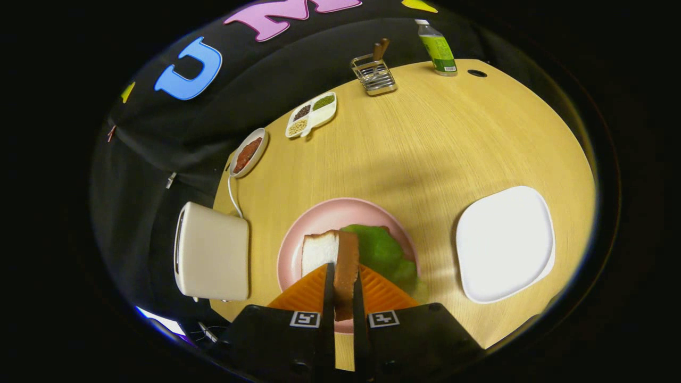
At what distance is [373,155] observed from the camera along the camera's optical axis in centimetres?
27.1

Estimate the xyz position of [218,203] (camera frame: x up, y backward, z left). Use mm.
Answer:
(-22, -541, 487)

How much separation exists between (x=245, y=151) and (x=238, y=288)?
491mm

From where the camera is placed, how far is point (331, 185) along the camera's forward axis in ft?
0.95

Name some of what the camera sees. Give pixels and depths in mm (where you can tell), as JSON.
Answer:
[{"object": "white cord", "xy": [230, 193]}, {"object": "pink plate", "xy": [319, 218], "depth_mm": 256}, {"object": "tabletop", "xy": [425, 144], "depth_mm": 231}]

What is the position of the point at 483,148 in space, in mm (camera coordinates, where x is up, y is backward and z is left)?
(82, -180, -195)

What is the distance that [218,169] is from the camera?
32.25 inches

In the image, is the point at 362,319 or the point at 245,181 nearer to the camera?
the point at 362,319

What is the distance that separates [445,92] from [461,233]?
313mm

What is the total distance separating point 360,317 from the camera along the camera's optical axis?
0.225ft

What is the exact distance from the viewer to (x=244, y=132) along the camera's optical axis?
630 millimetres

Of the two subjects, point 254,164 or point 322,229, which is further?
point 254,164

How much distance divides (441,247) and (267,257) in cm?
30.0

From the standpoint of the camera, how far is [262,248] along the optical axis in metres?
0.32

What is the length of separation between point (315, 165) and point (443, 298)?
1.071ft

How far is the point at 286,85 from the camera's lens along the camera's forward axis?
45.8 centimetres

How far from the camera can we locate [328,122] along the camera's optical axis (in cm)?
37.5

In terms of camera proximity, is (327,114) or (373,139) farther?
(327,114)
